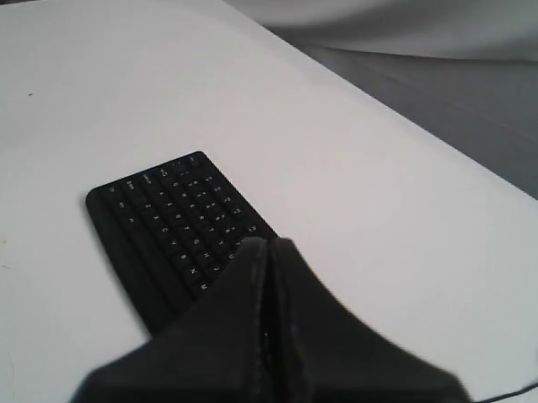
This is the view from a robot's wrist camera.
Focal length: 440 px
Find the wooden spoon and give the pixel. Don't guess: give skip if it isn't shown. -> skip
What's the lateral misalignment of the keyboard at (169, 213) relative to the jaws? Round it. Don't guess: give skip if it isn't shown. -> left by 9 centimetres
